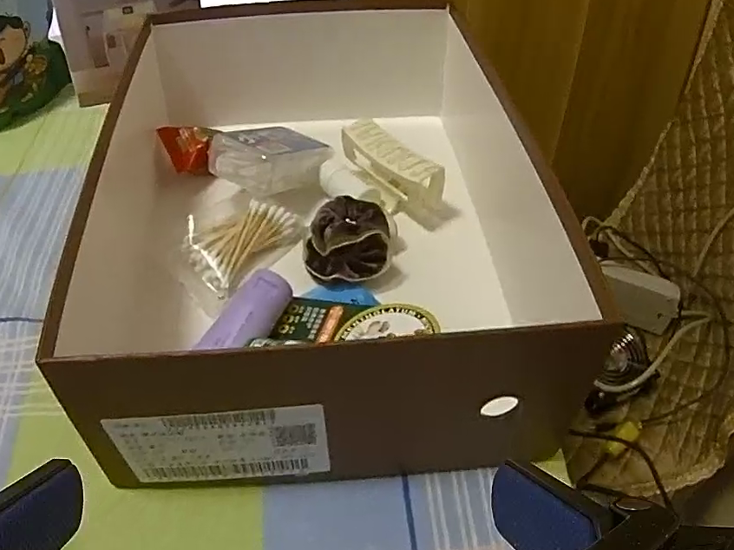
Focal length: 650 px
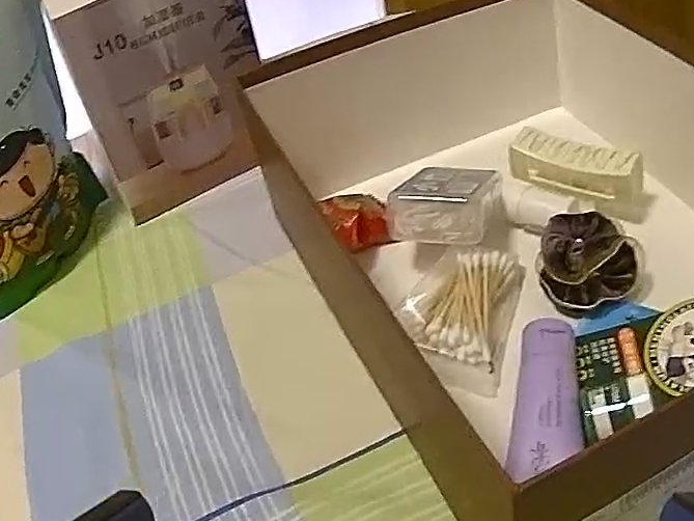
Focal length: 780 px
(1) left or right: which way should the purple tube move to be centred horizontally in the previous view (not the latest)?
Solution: Right.
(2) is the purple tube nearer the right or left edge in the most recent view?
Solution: Right.
